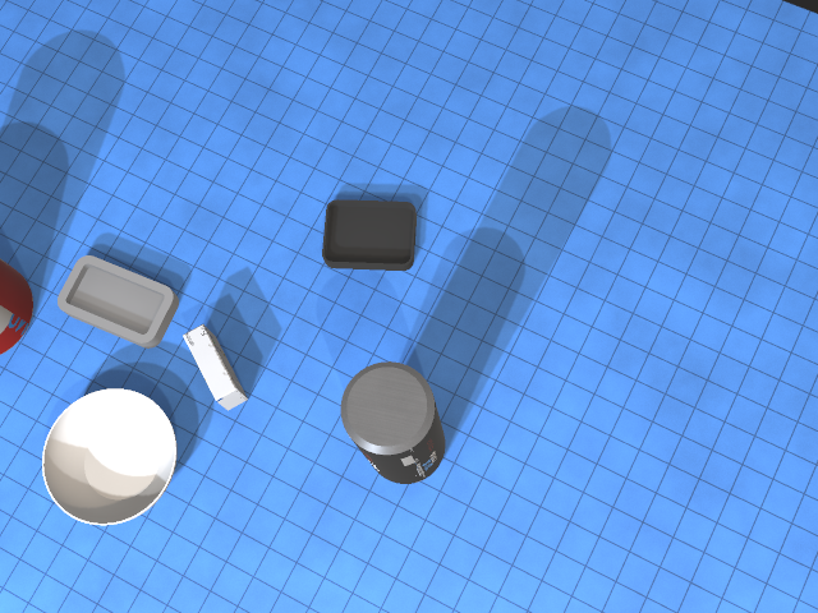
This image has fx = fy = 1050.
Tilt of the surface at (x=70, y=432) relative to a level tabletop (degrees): 51
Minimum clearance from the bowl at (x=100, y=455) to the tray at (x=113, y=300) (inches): 1.5
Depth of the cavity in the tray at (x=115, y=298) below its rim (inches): 0.3
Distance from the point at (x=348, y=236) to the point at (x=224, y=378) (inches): 5.5
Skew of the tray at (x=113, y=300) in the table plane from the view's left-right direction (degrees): 23
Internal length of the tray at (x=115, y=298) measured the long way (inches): 2.6
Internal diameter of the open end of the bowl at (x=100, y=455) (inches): 3.5
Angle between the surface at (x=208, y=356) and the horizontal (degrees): 1
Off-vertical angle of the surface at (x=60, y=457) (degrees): 38
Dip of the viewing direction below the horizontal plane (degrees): 73
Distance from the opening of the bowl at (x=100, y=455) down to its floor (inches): 1.0
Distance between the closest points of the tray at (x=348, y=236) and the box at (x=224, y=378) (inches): 3.7
